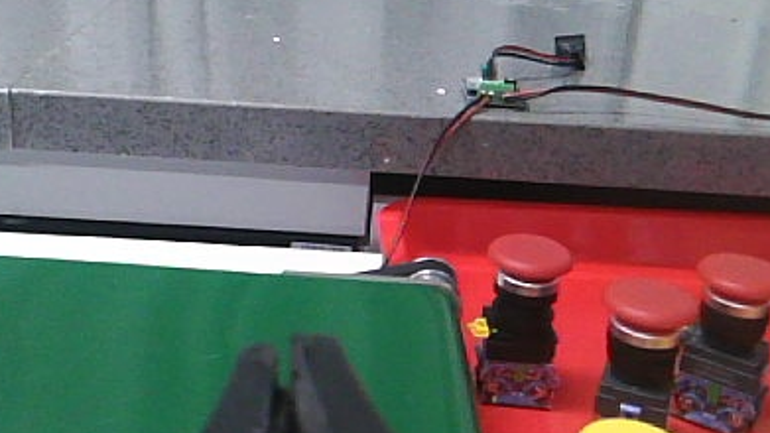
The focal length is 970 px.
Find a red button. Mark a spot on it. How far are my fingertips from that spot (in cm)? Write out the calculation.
Where the fingertips would meet: at (304, 418), depth: about 11.7 cm
Red button: at (532, 258), depth: about 43.7 cm
Ahead = object depth - fingertip depth = 43.7 - 11.7 = 32.0 cm
Right of the fingertips: about 11.1 cm
Down from the fingertips: about 1.6 cm
Total distance = sqrt(ahead^2 + right^2 + down^2) = sqrt(32.0^2 + 11.1^2 + 1.6^2) = 33.9 cm
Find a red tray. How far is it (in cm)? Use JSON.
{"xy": [615, 243], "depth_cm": 59.4}
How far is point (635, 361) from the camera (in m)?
0.40
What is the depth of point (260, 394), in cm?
9.7
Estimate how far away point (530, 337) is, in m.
0.45
